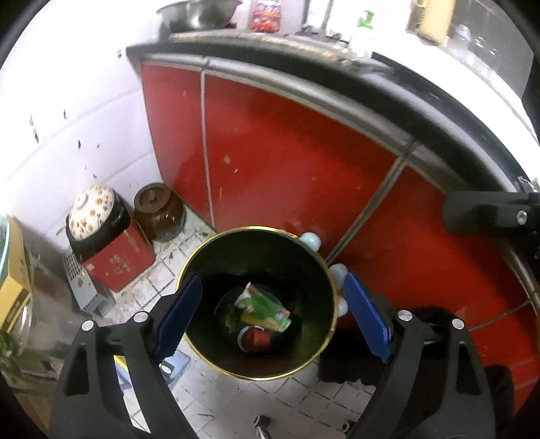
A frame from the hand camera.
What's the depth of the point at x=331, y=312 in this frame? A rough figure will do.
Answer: ~287 mm
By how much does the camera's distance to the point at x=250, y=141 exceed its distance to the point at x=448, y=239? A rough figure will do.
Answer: ~155 mm
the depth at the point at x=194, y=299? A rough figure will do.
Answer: ~99 mm
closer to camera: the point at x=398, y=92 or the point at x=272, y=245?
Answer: the point at x=398, y=92
